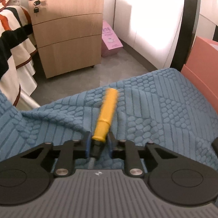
the blue blanket at (158, 109) depth beyond pixel (101, 115) (centimetres) = 3.2
distance from camera to the yellow screwdriver at (106, 114) (centimetres) = 17.6
farther target (pixel (24, 34), pixel (50, 115)) = pixel (24, 34)
pixel (127, 165) compared to pixel (20, 38), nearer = pixel (127, 165)
pixel (5, 115) range from camera (centimetres) = 12.4
lens-to-pixel (168, 64) distance (centimetres) = 73.8
Euclidean distance the blue blanket at (158, 109) to the yellow screwdriver at (106, 114) (centimetres) = 9.5
